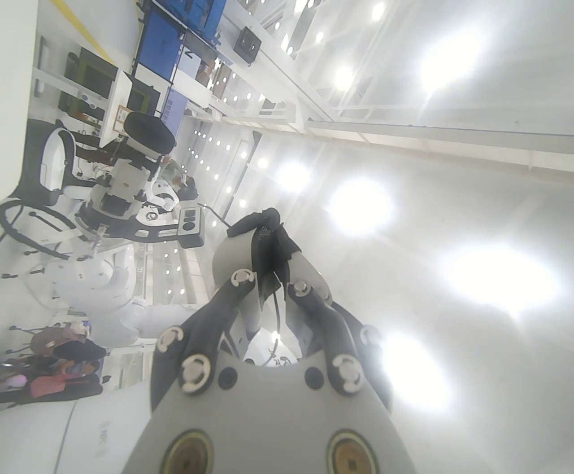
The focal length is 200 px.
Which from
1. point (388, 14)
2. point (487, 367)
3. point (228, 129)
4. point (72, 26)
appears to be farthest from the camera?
point (228, 129)

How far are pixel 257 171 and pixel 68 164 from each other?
5092 mm

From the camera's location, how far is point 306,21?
5.201 meters

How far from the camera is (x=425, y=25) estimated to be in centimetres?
347.3

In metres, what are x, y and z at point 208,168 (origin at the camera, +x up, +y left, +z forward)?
(2.439, 2.439, 7.236)

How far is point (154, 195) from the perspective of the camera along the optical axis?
2121 mm

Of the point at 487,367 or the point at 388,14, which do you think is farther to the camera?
the point at 388,14

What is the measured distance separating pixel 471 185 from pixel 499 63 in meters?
1.645

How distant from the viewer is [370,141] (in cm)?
411.8

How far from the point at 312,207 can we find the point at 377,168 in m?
1.648

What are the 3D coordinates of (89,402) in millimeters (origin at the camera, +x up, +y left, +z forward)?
(-264, 295, 316)

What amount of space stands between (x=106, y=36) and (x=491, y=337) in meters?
6.589

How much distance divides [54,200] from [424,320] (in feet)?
15.637

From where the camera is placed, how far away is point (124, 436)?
280 millimetres

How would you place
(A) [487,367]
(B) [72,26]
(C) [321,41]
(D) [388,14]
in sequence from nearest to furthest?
(B) [72,26], (A) [487,367], (D) [388,14], (C) [321,41]

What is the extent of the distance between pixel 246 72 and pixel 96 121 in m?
3.699

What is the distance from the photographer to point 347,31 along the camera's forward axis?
4.618 m

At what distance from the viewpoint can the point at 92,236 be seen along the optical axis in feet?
0.863

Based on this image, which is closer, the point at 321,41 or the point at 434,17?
the point at 434,17

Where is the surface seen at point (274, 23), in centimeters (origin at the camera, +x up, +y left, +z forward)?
(553.3, 4.8, 521.8)

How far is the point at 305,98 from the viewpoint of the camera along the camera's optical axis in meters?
5.171

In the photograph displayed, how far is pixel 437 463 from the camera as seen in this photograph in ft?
9.000

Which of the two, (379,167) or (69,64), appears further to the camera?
(379,167)
